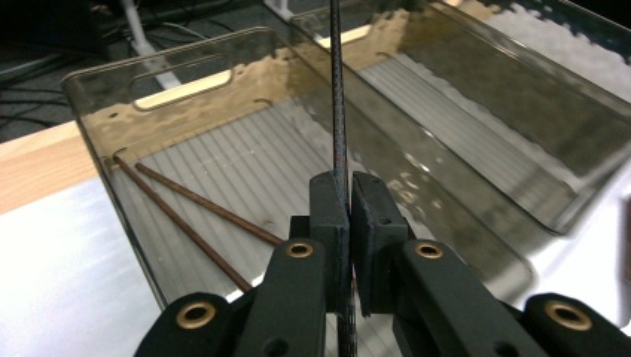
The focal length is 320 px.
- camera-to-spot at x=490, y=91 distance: 0.329 meters
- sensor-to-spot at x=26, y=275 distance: 0.202 meters
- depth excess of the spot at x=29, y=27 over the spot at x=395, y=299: 1.109 meters
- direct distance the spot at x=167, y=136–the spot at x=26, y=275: 0.135 meters
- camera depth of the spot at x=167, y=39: 1.477 meters
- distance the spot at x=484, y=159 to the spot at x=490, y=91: 0.077 meters
